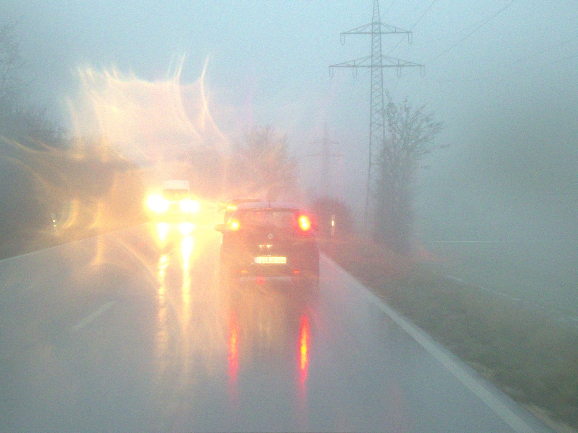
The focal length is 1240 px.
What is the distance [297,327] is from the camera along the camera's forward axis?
19.6 metres

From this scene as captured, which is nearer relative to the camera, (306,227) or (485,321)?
(485,321)

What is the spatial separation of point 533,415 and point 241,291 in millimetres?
10913

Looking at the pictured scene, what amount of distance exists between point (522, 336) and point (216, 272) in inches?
280

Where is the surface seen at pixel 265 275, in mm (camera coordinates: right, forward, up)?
(-367, 19524, -919)

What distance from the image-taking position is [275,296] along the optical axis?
64.2 feet

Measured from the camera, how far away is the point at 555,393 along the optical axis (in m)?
9.79

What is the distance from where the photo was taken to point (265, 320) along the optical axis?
64.1 feet

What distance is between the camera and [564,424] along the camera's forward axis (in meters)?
8.51

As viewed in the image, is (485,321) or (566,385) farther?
(485,321)

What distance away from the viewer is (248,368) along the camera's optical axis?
64.3 ft

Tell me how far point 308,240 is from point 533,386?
9746 millimetres

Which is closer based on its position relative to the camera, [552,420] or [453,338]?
[552,420]

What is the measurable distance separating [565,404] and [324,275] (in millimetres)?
10217

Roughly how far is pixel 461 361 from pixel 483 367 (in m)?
0.23

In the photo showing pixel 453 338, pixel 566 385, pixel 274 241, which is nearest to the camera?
pixel 566 385

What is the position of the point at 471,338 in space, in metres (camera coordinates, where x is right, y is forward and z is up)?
(1.99, 13.53, -1.33)

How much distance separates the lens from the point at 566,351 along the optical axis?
39.6ft

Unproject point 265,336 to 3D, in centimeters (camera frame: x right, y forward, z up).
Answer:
(-37, 1958, -189)

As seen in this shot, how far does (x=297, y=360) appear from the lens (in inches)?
765

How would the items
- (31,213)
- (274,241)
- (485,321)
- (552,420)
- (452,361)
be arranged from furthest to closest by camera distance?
(31,213)
(274,241)
(485,321)
(452,361)
(552,420)

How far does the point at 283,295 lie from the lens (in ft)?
64.2

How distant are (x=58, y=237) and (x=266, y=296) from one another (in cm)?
2323
